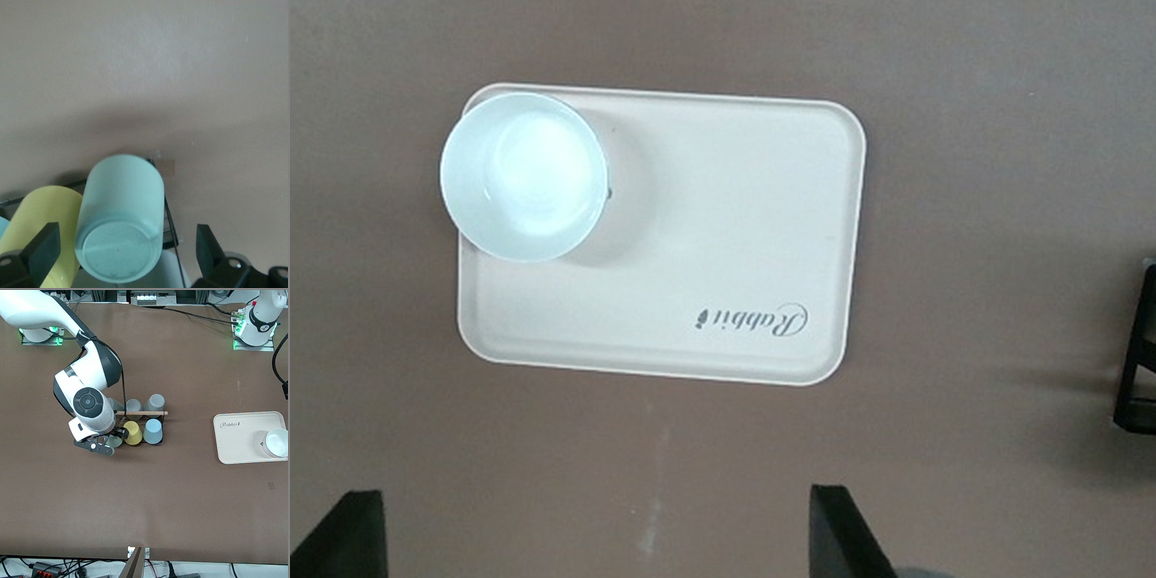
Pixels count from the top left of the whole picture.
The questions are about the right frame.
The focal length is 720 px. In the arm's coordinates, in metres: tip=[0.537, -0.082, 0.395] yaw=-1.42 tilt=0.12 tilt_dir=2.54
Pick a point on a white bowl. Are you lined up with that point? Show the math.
White bowl: at (522, 176)
Where the gripper would land: (676, 218)
Offset right in the picture ≈ -0.114 m
Offset up in the picture ≈ 0.037 m
Picture right, in the arm's axes = (cos(yaw), sin(yaw)) = (cos(-1.42), sin(-1.42)) = (0.150, -0.989)
Picture up, in the arm's axes = (-sin(yaw), cos(yaw)) = (0.989, 0.150)
Move = offset right × picture right + offset up × picture up = -0.114 × (0.150, -0.989) + 0.037 × (0.989, 0.150) = (0.019, 0.118) m
Target = tip + move = (0.537, -0.082) + (0.019, 0.118) = (0.556, 0.036) m
Distance to move = √(0.019² + 0.118²) = 0.120 m
Lined up (within 0.02 m)? 0.120 ≥ 0.02, so no
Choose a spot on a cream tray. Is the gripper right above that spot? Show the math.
Cream tray: at (789, 240)
Where the gripper would land: (676, 218)
Offset right in the picture ≈ 0.088 m
Offset up in the picture ≈ -0.017 m
Picture right, in the arm's axes = (cos(yaw), sin(yaw)) = (cos(-1.42), sin(-1.42)) = (0.150, -0.989)
Picture up, in the arm's axes = (-sin(yaw), cos(yaw)) = (0.989, 0.150)
Move = offset right × picture right + offset up × picture up = 0.088 × (0.150, -0.989) + (-0.017) × (0.989, 0.150) = (-0.004, -0.090) m
Target = tip + move = (0.537, -0.082) + (-0.004, -0.090) = (0.533, -0.172) m
Distance to move = √((-0.004)² + (-0.090)²) = 0.090 m
Lined up (within 0.02 m)? 0.090 ≥ 0.02, so no
